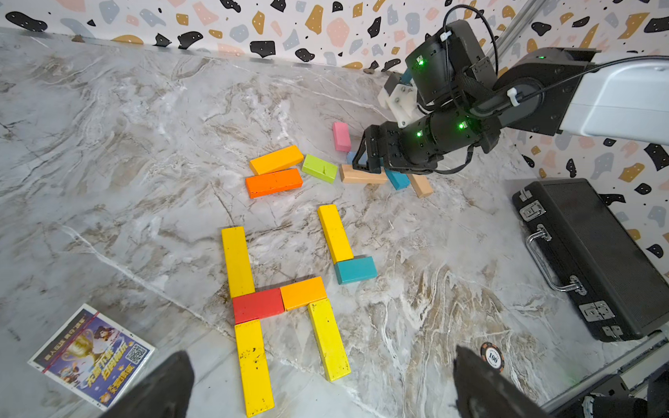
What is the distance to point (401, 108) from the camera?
42.7 centimetres

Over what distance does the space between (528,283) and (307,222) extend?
434mm

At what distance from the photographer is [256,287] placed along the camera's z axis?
348 mm

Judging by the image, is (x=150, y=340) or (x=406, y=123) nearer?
(x=150, y=340)

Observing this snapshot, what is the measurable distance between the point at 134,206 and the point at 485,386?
0.42m

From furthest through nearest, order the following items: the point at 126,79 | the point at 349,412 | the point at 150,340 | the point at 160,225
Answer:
1. the point at 126,79
2. the point at 160,225
3. the point at 349,412
4. the point at 150,340

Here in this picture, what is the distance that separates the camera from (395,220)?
48.4cm

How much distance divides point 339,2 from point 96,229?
0.58 m

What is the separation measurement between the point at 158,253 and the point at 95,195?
114mm

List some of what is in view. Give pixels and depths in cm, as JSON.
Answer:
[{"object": "card", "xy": [90, 356], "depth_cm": 24.7}]

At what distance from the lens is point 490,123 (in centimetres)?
28.7

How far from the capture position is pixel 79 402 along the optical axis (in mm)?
242

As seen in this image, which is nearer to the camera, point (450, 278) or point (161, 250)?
point (161, 250)

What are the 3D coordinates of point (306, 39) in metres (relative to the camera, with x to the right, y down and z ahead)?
(-0.065, -0.359, 0.602)

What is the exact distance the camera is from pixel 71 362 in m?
0.24

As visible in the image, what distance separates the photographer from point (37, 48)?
1.343 feet

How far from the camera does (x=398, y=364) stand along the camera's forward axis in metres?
0.36

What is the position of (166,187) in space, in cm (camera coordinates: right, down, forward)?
(-24.4, -2.9, 37.1)
